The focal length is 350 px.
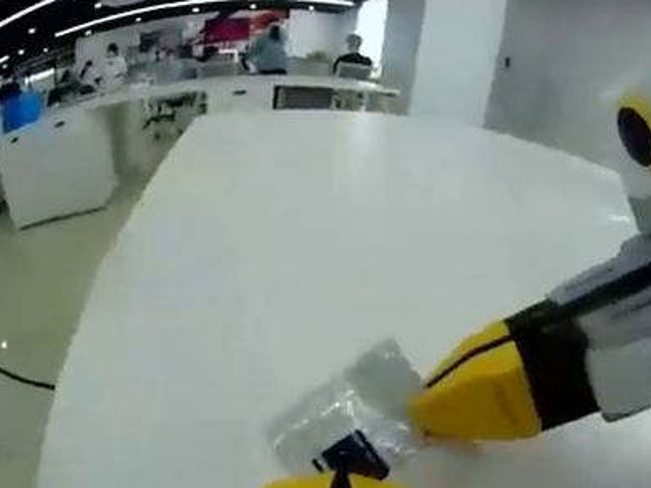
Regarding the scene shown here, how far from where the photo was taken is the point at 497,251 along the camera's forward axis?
0.916 feet

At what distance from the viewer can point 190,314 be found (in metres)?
0.189

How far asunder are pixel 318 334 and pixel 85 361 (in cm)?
13.2

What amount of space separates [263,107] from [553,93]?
7.396ft

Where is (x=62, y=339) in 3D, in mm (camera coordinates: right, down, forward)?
(-1103, 326, 1120)

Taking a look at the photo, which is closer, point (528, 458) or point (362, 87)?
point (528, 458)

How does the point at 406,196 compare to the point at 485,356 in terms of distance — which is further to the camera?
the point at 406,196

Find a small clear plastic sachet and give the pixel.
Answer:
(352, 412)

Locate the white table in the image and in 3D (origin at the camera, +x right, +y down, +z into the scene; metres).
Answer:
(294, 249), at (-0.022, 0.004, 0.256)

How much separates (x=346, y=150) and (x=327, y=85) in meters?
1.977

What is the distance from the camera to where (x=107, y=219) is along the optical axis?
2008 millimetres

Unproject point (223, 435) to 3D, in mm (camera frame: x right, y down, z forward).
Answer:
(-44, 77, 125)

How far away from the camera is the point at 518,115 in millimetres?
2667

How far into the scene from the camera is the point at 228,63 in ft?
11.383

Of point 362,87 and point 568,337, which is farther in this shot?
point 362,87

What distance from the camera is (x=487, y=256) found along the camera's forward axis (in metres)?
0.269

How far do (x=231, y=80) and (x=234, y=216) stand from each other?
2418mm

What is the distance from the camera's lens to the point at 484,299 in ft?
0.713

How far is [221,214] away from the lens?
302 millimetres
